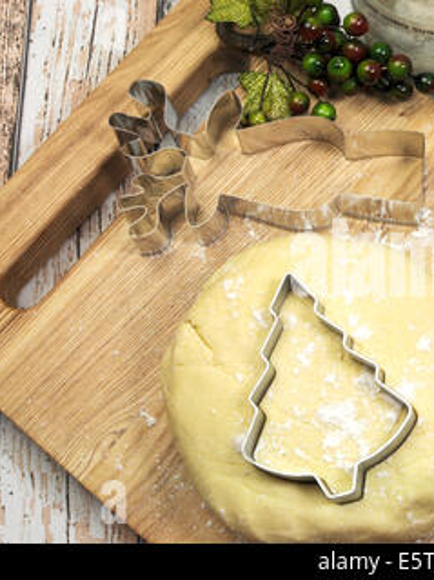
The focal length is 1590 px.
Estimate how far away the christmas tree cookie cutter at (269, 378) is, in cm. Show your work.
Opposite edges: (268, 308), (416, 424)
Actual size across the view ≈ 7.2 cm
Apparent size = √((416 - 268)² + (424 - 308)²) = 188 px
Depth = focal length × actual size / apparent size = 1590 × 7.2 / 188 = 60.9 cm
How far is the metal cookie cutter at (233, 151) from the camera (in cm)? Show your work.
Opposite edges: (118, 201), (424, 165)
Actual size across the view ≈ 13.3 cm
Apparent size = √((424 - 118)² + (201 - 165)²) = 308 px
Depth = focal length × actual size / apparent size = 1590 × 13.3 / 308 = 68.7 cm
